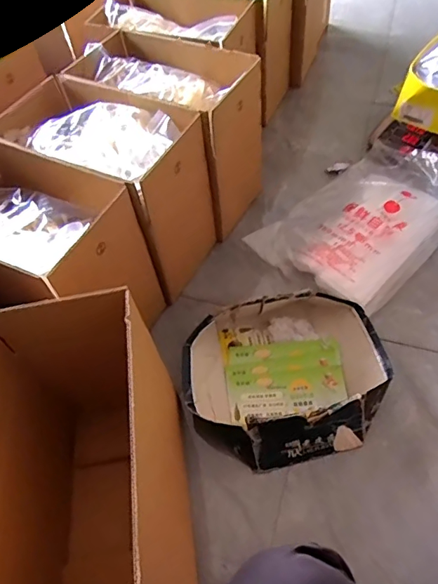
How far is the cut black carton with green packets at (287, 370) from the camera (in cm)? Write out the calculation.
Endpoints: (182, 378), (392, 378)
Real span ~ 37.0 cm
Span in the image = 392 - 182 = 210 px
Focal length ~ 460 px
Depth = focal length * real span / span in the image = 460 * 37.0 / 210 = 81.0 cm
